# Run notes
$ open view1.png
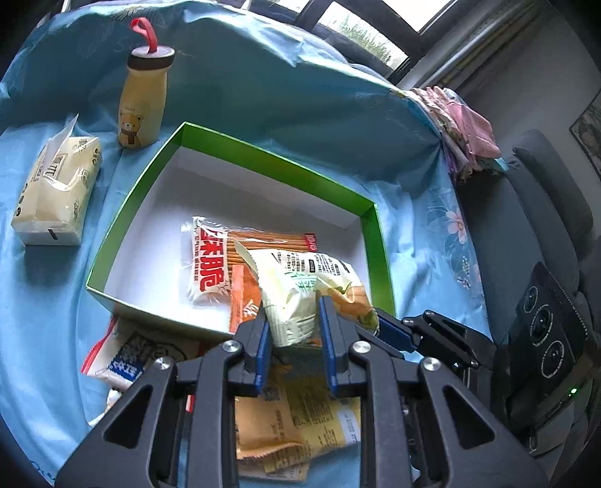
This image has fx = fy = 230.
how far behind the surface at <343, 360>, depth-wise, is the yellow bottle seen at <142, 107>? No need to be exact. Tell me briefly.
I'd say 121 millimeters.
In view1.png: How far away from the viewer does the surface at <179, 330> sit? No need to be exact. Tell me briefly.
It's roughly 142 millimeters from the lens.
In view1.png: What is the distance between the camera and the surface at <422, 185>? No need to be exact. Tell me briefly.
579 millimeters, roughly.
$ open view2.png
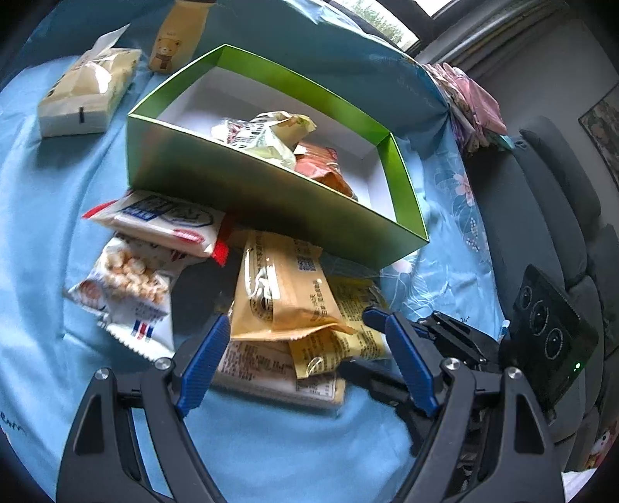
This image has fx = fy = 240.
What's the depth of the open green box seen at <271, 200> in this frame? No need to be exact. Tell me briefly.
I'd estimate 167 millimeters.
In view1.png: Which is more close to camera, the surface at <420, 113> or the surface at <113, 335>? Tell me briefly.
The surface at <113, 335> is the nearer one.
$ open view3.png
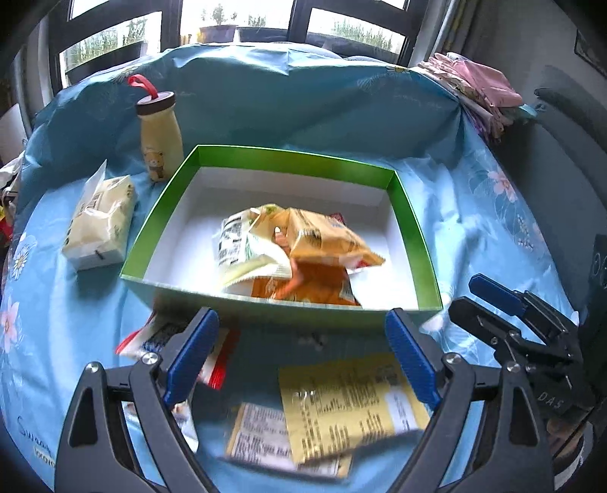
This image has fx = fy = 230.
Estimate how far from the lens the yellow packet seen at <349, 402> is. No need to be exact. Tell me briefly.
Around 159 millimeters.
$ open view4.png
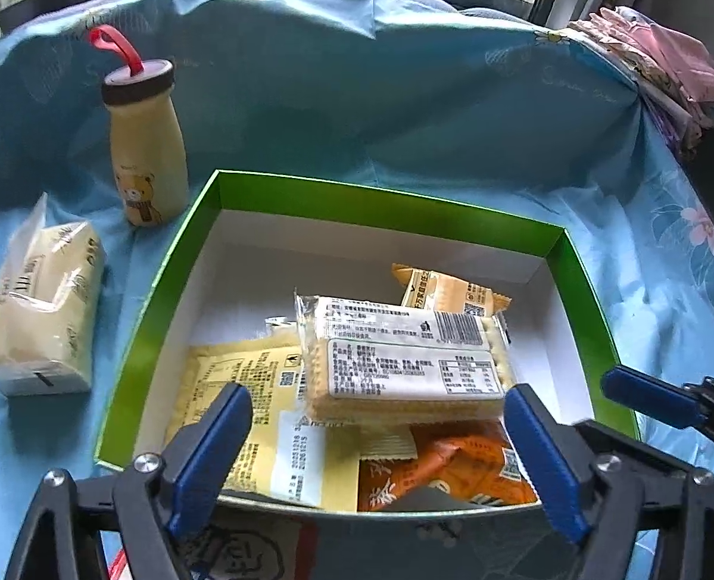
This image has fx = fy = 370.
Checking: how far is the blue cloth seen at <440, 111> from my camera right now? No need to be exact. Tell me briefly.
The depth is 385 millimeters.
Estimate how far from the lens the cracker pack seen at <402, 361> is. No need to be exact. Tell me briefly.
It's roughly 158 millimeters from the lens.
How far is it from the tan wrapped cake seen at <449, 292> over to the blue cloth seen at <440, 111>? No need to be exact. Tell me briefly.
271 millimeters or so.
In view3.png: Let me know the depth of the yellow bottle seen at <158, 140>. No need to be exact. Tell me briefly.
Estimated at 264 millimeters.
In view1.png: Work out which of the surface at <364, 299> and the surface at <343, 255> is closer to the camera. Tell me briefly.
It's the surface at <364, 299>.
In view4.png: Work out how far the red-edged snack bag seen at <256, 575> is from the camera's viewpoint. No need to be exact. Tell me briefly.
Approximately 124 millimeters.
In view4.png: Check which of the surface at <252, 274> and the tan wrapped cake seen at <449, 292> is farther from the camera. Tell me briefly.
That's the surface at <252, 274>.
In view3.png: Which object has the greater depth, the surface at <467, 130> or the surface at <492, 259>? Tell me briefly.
The surface at <467, 130> is further away.
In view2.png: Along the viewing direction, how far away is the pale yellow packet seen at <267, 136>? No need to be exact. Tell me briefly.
Around 171 millimeters.
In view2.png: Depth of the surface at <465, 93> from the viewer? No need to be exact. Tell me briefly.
Approximately 512 millimeters.
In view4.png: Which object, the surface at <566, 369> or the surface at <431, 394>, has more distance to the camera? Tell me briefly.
The surface at <566, 369>.
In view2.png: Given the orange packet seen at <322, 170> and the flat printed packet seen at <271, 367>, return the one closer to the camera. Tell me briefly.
Closer: the flat printed packet
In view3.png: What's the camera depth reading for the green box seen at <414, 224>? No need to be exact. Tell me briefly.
About 231 millimeters from the camera.
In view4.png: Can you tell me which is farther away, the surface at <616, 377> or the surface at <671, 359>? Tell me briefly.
The surface at <671, 359>.
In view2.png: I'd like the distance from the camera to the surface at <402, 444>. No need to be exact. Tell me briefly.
Around 162 millimeters.
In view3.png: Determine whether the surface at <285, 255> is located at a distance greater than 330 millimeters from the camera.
Nope.
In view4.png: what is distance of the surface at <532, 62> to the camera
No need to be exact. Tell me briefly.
385 millimeters from the camera.
